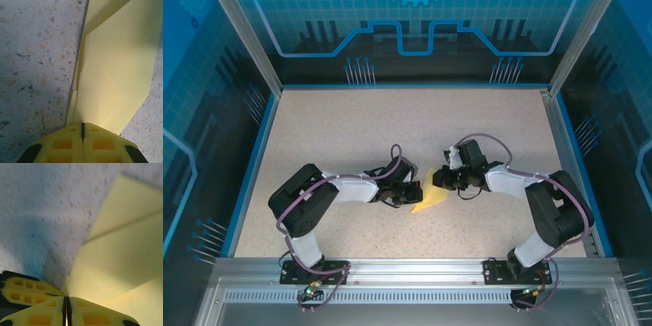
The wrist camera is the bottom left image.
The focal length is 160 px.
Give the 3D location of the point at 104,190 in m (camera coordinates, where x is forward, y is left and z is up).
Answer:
(0.123, -0.018, 0.042)

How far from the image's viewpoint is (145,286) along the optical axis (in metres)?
0.11

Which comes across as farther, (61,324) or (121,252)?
(121,252)

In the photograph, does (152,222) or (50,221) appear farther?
(50,221)

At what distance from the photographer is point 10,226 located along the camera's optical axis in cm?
21.6

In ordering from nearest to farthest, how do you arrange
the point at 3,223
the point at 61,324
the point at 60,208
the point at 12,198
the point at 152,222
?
the point at 61,324
the point at 152,222
the point at 60,208
the point at 12,198
the point at 3,223

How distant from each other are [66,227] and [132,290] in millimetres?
79

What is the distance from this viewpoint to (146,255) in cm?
11.0

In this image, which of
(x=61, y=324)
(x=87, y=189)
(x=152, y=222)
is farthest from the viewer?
(x=87, y=189)

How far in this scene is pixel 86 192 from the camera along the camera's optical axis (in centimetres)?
13.4

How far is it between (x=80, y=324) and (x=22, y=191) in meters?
0.18

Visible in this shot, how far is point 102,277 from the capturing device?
0.13m

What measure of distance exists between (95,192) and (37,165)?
0.280 ft

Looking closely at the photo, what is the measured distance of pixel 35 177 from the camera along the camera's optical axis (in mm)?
173

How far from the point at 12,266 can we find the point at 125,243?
0.573 feet

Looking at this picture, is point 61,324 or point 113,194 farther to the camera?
point 113,194

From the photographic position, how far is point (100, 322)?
0.07m

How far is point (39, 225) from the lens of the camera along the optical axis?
0.575 feet

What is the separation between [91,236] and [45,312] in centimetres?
8.0

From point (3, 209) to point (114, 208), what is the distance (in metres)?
0.18

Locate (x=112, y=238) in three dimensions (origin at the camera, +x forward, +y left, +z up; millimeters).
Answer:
(124, -23, 5)

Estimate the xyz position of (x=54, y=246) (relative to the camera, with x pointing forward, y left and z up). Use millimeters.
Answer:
(164, 29, -3)

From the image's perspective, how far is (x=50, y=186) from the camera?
0.16 metres
